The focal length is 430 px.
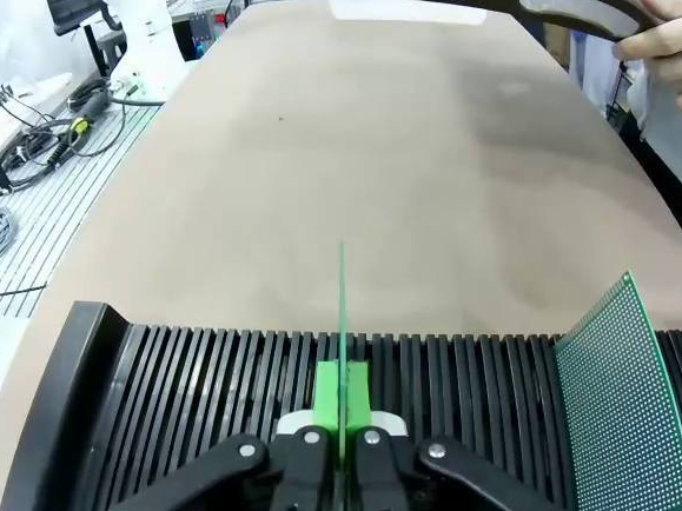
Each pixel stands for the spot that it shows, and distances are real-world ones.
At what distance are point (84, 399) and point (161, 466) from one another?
0.205 feet

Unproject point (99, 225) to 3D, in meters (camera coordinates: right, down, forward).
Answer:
(-0.234, -0.031, 0.363)

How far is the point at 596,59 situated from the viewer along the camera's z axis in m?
1.67

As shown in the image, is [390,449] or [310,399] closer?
[390,449]

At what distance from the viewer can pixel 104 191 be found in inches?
15.80

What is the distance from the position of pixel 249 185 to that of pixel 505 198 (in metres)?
0.23

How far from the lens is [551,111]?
0.46m

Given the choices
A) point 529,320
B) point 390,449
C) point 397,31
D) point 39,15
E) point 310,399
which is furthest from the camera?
point 39,15

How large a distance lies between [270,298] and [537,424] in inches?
7.59

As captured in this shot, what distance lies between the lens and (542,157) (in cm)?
39.4

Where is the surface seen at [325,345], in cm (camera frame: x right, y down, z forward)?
(-0.9, 5.2, 24.0)

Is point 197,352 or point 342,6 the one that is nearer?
point 197,352

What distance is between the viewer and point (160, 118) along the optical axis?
50.4 cm

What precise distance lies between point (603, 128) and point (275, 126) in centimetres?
40.0

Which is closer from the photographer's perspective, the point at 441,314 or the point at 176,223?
the point at 441,314

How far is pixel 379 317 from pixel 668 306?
9.21 inches

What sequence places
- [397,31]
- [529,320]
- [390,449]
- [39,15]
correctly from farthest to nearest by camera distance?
1. [39,15]
2. [397,31]
3. [529,320]
4. [390,449]

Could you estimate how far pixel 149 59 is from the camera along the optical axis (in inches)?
31.64

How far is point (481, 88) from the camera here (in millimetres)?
500

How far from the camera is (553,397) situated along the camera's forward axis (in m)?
0.21

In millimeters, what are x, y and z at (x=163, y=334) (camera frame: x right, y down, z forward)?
(-113, 50, 248)

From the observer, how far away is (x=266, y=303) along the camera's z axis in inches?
11.46

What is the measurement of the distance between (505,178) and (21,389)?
17.73 inches
